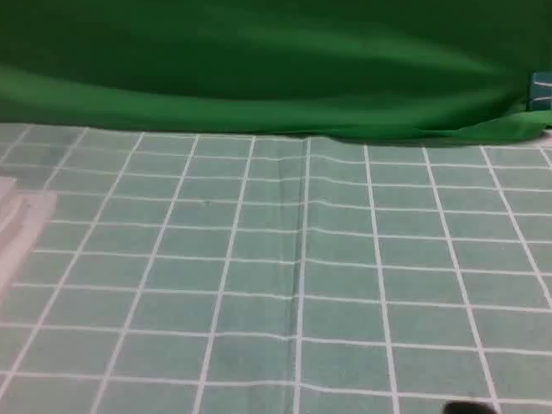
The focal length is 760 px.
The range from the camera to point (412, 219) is 49.9cm.
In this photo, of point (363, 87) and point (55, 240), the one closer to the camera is point (55, 240).
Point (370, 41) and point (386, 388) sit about 33.5cm from each other.
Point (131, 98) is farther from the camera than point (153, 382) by 28.6cm.
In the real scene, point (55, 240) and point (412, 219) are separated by 22.7cm, point to point.
